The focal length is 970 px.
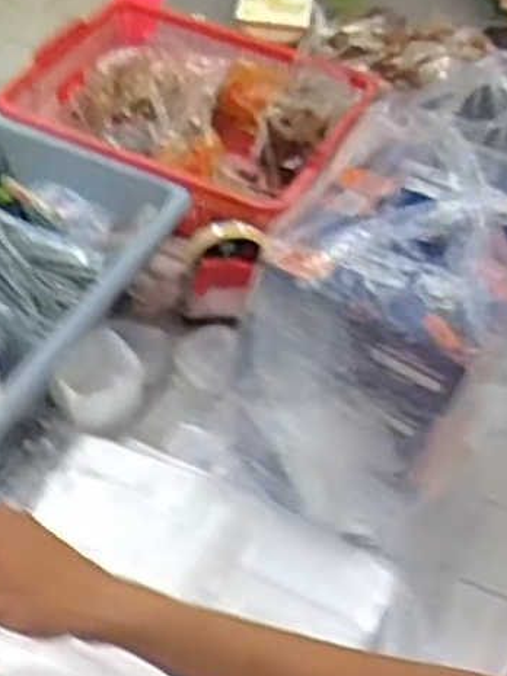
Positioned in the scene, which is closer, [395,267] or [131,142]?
[395,267]

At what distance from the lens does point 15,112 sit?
3.831 feet

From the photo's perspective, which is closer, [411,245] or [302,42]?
[411,245]

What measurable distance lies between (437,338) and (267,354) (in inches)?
5.53

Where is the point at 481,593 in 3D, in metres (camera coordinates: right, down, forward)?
(0.430, 0.489, 1.894)

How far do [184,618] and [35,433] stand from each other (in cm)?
37.9

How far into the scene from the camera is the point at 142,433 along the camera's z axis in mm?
971

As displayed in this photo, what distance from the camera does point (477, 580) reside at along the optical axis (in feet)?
6.245

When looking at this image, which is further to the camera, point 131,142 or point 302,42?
point 302,42

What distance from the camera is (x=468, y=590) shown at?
1.895m

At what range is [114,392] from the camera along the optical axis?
3.039ft

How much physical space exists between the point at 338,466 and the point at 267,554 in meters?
0.108

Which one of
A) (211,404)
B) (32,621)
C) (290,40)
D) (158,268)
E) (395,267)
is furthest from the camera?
(290,40)

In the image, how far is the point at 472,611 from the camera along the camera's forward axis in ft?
6.170

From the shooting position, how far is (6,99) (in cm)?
118.0

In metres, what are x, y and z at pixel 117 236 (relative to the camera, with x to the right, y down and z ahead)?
(-0.159, -0.117, 1.127)

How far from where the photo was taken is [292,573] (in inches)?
34.11

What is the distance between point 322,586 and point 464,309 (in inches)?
11.21

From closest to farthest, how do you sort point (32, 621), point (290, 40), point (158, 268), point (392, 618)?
point (32, 621)
point (392, 618)
point (158, 268)
point (290, 40)

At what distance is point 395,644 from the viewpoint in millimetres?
863

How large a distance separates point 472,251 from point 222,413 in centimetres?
32.6

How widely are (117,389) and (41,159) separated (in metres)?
0.372

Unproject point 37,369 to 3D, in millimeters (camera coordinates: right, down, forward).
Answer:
(-211, 30, 930)
